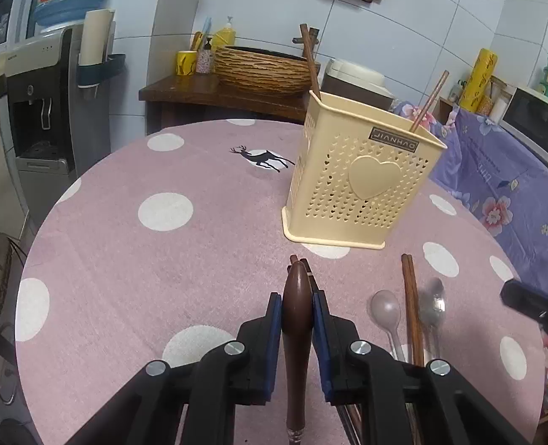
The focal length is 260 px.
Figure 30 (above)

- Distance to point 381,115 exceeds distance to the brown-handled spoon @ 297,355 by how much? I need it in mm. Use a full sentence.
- The front-to-back separation from the brown-handled spoon @ 297,355 back to point 381,115 is 147 mm.
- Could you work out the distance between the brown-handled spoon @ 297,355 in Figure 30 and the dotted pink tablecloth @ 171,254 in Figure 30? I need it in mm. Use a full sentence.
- A string stretched from the brown-handled spoon @ 297,355 in Figure 30 to the dotted pink tablecloth @ 171,254 in Figure 30 would measure 180 mm.
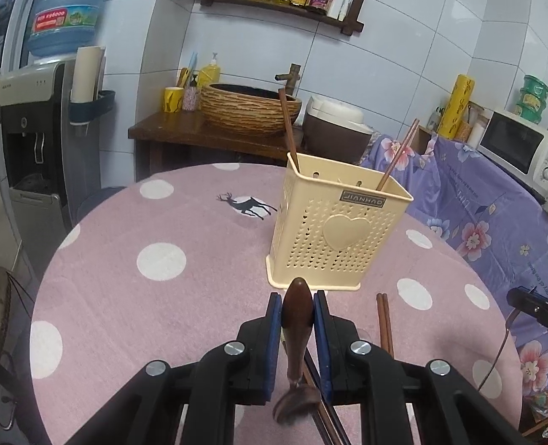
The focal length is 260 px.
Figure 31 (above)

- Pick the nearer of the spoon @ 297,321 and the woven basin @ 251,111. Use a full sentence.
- From the camera's viewpoint, the closer of the spoon @ 297,321 and the woven basin @ 251,111 is the spoon.
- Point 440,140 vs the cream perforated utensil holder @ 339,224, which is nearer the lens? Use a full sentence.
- Of point 440,140 and the cream perforated utensil holder @ 339,224, the camera is closer to the cream perforated utensil holder @ 339,224.
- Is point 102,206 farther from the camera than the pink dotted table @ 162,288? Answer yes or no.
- Yes
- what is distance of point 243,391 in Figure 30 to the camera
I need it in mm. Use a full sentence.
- Looking through the camera, point 243,391 in Figure 30 is about 64 mm away.
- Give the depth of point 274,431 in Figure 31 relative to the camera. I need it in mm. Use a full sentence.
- The camera depth at point 274,431 in Figure 31 is 171 mm.
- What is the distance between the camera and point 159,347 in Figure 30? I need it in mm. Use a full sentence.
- Seen from the camera, point 159,347 in Figure 30 lies at a depth of 171 mm.
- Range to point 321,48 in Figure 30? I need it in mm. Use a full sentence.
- The camera is separated from point 321,48 in Figure 30 by 979 mm.
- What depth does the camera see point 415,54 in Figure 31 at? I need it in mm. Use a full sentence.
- The distance from the camera to point 415,54 in Figure 31 is 983 mm.
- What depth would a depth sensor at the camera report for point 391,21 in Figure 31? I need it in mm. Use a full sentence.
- Point 391,21 in Figure 31 lies at roughly 891 mm from the camera.
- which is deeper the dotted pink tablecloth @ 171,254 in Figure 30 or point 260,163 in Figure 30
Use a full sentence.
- Of the dotted pink tablecloth @ 171,254 in Figure 30 and point 260,163 in Figure 30, the one sitting further away is point 260,163 in Figure 30.
